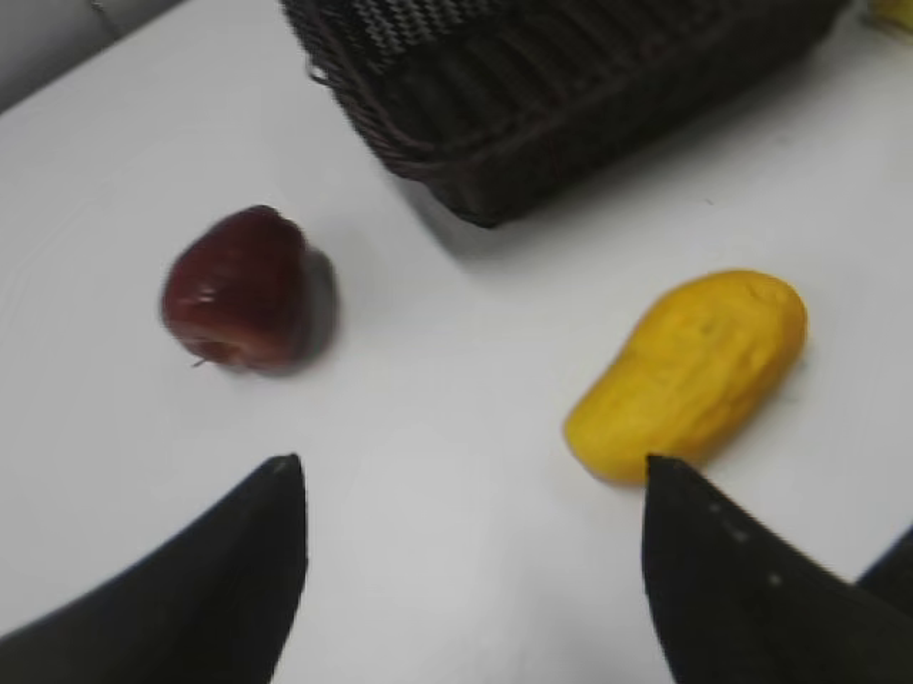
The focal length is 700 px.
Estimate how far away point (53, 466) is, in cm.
34.9
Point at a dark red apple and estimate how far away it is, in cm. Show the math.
Pixel: (244, 289)
Edge pixels: (166, 279), (312, 294)
Span in the image = √((312 - 166)² + (294 - 279)²) = 147 px
Physical span ≈ 6.9 cm
Depth = focal length × physical span / span in the image = 700 × 6.9 / 147 = 32.9 cm
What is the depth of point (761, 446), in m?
0.302
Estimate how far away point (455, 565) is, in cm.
29.8
